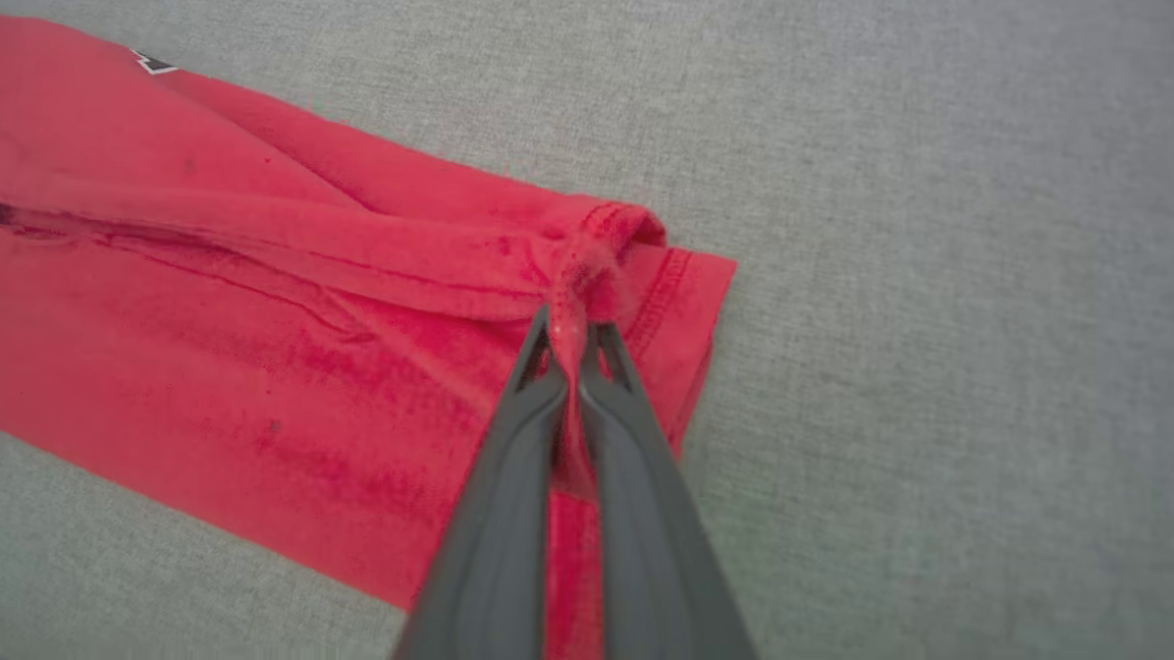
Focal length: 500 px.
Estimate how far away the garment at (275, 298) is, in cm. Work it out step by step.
True size ≈ 13.9 cm
Edge pixels: (207, 519), (330, 123)
Size in the image = √((330 − 207)² + (519 − 123)²) = 415 px
Depth = focal length × true size ÷ size in the image = 500 × 13.9 ÷ 415 = 16.7 cm
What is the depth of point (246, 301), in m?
0.167
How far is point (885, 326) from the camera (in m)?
0.144
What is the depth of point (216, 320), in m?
0.167
